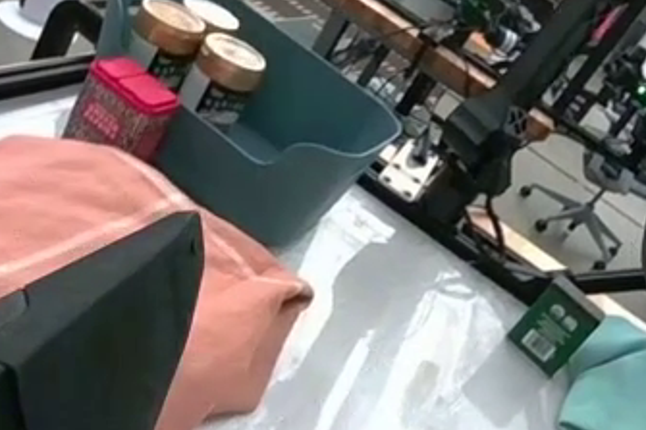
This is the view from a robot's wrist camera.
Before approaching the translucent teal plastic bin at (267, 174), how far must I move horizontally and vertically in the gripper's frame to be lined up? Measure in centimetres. 9.7 left, 14.7 down
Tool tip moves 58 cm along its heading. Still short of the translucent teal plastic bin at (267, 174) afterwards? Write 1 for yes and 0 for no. 0
